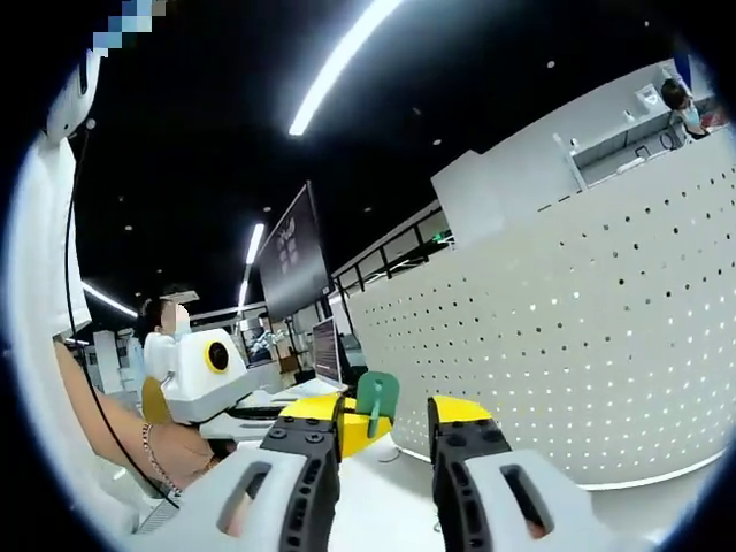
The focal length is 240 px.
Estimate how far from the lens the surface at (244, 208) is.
roughly 2.56 meters

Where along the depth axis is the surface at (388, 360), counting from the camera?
roughly 0.44 meters

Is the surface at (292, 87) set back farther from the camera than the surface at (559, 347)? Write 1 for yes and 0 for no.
1

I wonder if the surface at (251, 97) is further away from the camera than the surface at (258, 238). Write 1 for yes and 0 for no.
0

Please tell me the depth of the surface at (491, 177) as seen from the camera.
roughly 2.50 meters

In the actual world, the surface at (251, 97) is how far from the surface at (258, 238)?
roughly 2.17 meters

